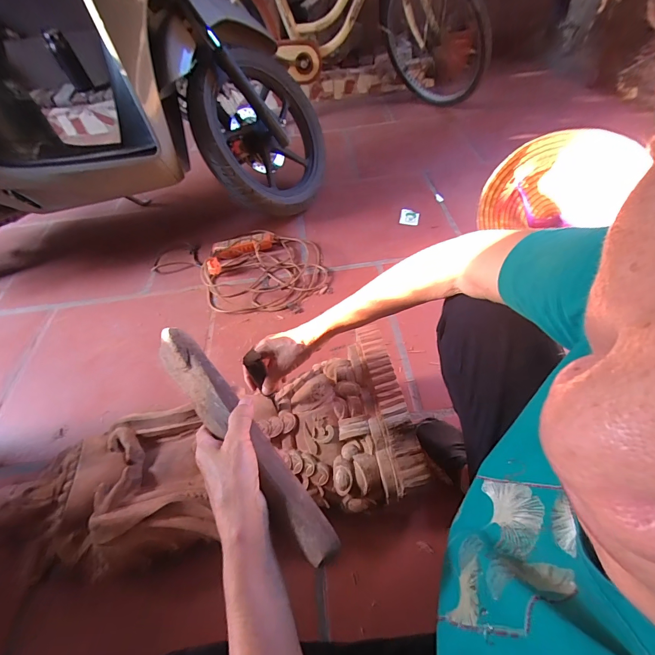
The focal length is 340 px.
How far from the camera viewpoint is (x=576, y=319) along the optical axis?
26.5cm

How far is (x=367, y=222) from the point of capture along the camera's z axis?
123.1 cm

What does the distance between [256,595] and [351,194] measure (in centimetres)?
130.6

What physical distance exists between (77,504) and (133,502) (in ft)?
0.290

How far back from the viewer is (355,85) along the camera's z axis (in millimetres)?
1931

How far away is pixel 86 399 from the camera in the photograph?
2.825 feet

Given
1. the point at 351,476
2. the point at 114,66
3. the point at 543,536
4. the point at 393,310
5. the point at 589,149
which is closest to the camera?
the point at 543,536

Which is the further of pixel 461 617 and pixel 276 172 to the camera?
pixel 276 172

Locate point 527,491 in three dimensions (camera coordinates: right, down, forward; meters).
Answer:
(0.172, 0.142, 0.294)

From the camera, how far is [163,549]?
0.551 m

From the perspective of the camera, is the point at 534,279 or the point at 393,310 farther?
the point at 393,310

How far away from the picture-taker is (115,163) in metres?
0.908

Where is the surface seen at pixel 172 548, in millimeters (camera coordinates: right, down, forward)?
(-251, 359, 555)

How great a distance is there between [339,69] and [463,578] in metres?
2.237

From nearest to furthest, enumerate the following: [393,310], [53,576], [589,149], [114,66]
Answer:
[393,310], [53,576], [114,66], [589,149]

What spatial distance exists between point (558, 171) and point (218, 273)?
1.100 metres

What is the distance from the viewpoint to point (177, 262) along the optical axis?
1.127 meters

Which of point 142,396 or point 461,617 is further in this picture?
point 142,396

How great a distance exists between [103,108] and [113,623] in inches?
82.59

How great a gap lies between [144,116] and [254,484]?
95.6 cm

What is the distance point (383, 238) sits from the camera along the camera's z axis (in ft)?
3.840

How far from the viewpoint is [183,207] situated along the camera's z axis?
122.8 centimetres

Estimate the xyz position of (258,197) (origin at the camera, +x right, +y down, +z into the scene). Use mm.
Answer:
(-217, -412, 1082)
